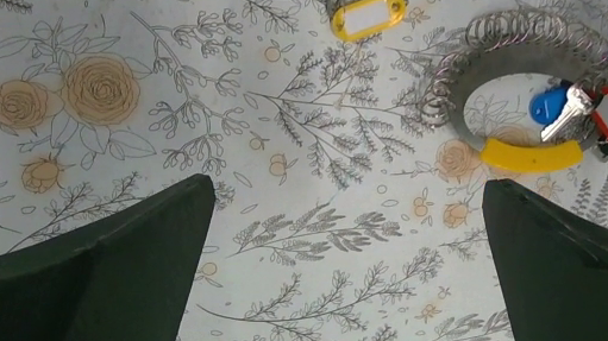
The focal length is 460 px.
| grip width for the yellow tag near (374, 14) | 2 cm |
| est. length of the yellow tag near (374, 14) | 5 cm |
| point-to-point distance the yellow grip near (553, 157)–the yellow tag near (374, 14) | 16 cm |
